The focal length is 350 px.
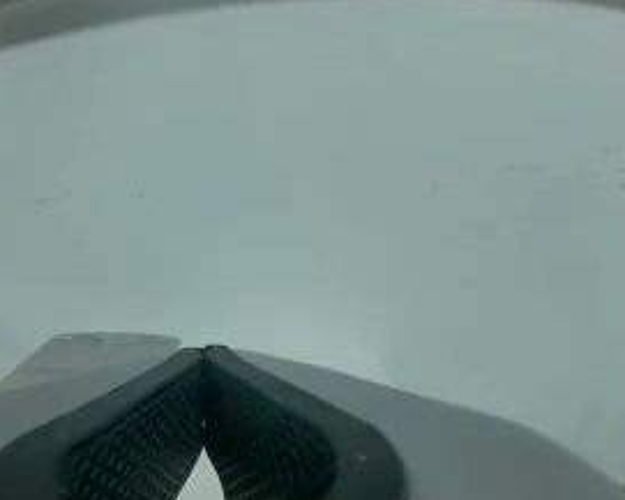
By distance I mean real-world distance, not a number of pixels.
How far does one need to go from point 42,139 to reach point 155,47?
0.245 meters

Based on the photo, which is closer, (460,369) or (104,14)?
(104,14)

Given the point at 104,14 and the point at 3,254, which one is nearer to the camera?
the point at 104,14

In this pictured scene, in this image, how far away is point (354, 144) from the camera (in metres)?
0.491

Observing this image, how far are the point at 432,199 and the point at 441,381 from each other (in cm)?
29.1

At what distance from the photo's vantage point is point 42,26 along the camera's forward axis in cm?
38.3

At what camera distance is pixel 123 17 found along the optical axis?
40.4cm

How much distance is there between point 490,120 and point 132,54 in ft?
1.829

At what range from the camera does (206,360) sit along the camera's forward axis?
0.104 m

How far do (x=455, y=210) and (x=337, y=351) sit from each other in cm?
27.0

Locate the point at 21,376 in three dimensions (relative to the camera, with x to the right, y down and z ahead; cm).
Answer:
(-30.3, 15.9, 29.6)

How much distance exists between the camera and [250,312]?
52.2 centimetres

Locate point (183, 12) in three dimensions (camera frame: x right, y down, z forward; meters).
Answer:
(-0.177, -0.355, 0.418)

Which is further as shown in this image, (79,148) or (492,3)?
(492,3)

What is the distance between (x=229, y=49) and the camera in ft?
1.445

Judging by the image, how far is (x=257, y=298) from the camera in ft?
1.702

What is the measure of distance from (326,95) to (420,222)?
0.228 metres

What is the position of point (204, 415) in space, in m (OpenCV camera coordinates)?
(-0.032, 0.054, 0.106)

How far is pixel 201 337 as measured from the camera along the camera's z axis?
521 millimetres

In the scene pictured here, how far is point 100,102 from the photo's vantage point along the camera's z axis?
429mm

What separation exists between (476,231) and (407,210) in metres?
0.117
